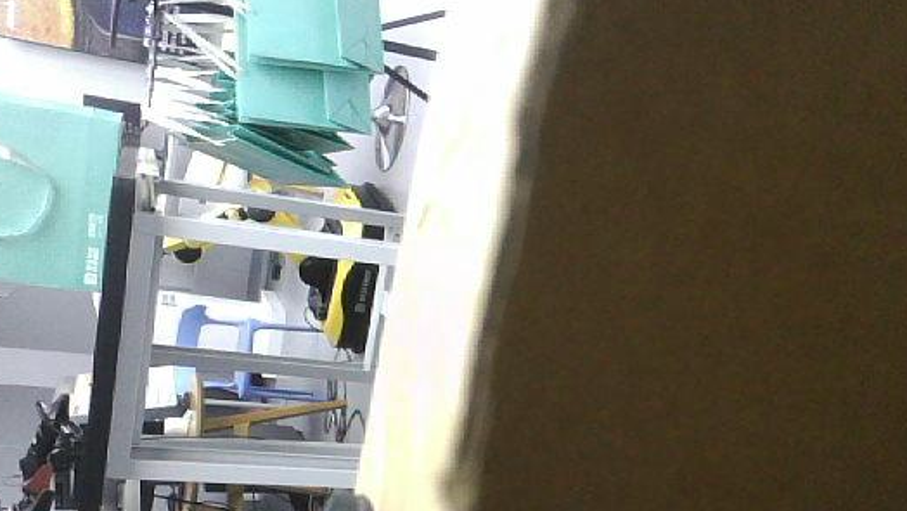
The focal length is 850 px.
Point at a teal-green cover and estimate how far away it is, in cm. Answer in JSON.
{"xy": [64, 148], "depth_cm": 229.5}
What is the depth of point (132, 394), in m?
2.076
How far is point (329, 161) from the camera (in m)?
2.389
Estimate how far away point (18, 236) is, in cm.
233.3
